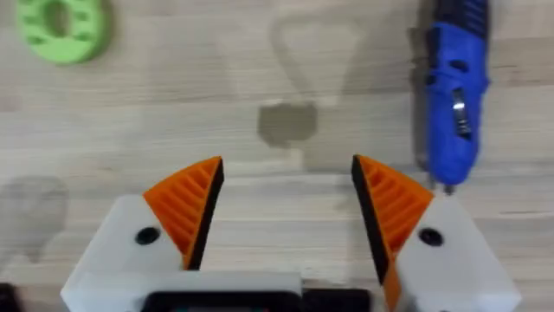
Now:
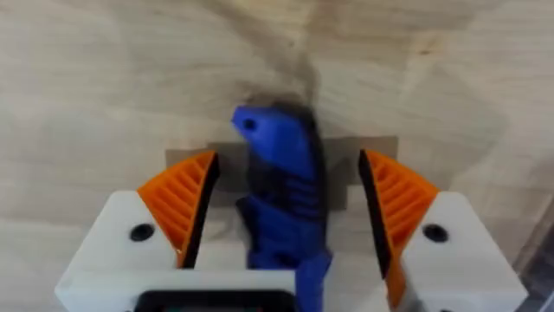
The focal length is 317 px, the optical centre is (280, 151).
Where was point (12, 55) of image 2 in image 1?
out of view
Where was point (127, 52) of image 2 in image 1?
out of view
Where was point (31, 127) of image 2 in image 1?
[275, 31]
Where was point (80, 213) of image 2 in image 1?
[302, 87]
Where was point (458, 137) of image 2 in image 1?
out of view
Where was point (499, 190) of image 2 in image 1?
out of view
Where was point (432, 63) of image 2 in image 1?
out of view
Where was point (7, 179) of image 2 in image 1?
[259, 70]
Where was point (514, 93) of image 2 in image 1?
out of view
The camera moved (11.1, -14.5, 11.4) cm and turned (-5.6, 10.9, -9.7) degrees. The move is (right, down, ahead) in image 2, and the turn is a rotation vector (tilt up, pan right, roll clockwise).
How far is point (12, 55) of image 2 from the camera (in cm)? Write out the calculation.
Same point in image 1: out of view, so can't triangulate
Estimated depth ≈ 17.9 cm
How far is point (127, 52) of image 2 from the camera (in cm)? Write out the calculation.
Same point in image 1: out of view, so can't triangulate
Estimated depth ≈ 18.1 cm
